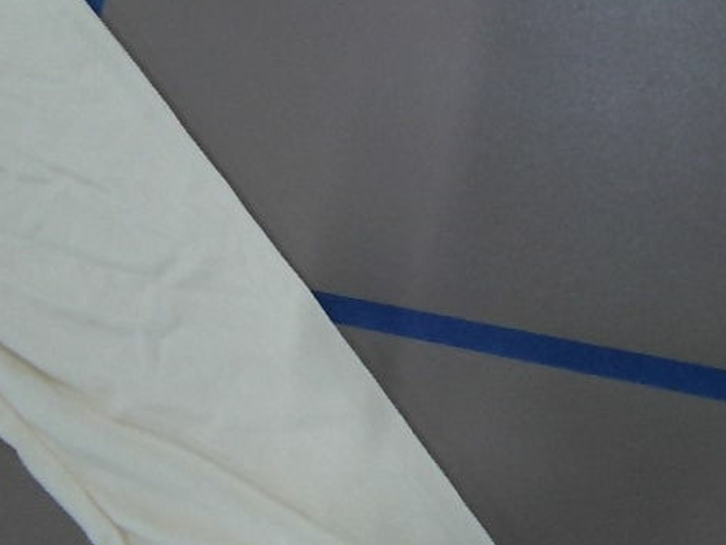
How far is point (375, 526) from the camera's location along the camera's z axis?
0.25m

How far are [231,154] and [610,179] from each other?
135 mm

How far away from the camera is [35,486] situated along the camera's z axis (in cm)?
28.3

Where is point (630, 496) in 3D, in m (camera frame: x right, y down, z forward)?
(0.086, 0.072, 0.234)

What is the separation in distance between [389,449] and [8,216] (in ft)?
0.56

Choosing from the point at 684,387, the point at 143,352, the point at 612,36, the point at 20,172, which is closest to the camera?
the point at 684,387

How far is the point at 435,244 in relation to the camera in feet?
0.85

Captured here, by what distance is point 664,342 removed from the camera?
0.24m

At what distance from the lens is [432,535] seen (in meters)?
0.24

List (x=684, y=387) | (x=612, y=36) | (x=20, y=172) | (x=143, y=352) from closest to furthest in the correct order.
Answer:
1. (x=684, y=387)
2. (x=612, y=36)
3. (x=143, y=352)
4. (x=20, y=172)

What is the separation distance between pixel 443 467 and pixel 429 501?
1.2cm

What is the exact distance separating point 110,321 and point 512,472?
0.15 meters

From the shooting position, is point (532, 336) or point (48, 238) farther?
point (48, 238)

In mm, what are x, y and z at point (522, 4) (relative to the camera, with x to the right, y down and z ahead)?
(56, -93, 264)

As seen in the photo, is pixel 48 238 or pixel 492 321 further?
pixel 48 238

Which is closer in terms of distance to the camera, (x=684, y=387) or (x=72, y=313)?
(x=684, y=387)

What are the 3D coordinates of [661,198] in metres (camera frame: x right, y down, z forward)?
(0.098, -0.024, 0.244)

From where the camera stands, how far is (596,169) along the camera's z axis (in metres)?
0.25

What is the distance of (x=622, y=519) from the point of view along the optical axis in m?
0.23

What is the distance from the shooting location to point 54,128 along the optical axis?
0.985ft

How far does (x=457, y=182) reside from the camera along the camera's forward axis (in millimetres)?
261

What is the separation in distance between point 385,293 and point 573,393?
72mm

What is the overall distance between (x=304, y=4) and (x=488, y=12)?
6.7cm
